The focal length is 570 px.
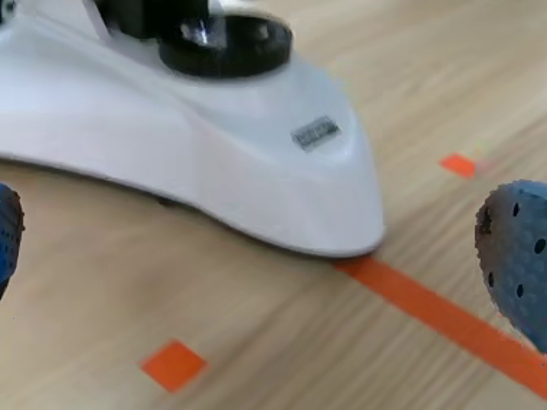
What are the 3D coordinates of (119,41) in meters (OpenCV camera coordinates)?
(-0.080, -0.085, 0.286)

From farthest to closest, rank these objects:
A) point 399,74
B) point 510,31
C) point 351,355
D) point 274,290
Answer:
point 510,31, point 399,74, point 274,290, point 351,355

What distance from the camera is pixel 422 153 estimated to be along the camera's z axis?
0.356 metres

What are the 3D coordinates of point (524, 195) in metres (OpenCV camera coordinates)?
(0.042, -0.002, 0.101)

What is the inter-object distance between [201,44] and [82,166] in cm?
9.0

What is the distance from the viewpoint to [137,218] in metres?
0.287

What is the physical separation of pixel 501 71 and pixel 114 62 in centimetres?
31.6

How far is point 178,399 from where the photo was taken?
204 mm

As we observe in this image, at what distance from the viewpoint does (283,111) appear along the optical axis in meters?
0.256

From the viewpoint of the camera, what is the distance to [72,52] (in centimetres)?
29.2

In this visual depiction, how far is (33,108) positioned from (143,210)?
0.250 feet

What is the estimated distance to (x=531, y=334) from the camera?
10.0 centimetres

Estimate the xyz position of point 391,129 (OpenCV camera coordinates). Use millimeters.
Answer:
(75, -49, 378)

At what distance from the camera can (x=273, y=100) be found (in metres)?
0.256

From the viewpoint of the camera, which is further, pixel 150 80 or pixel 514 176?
pixel 514 176

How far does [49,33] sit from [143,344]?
7.46 inches

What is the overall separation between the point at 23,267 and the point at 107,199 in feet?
0.205

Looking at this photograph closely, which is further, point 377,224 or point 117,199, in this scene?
point 117,199

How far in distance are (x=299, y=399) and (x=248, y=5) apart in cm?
44.6

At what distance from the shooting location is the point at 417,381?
220 mm

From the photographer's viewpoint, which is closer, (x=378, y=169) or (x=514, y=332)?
(x=514, y=332)

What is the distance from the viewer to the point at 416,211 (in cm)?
30.8

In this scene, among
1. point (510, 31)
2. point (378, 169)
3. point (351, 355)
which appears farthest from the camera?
point (510, 31)
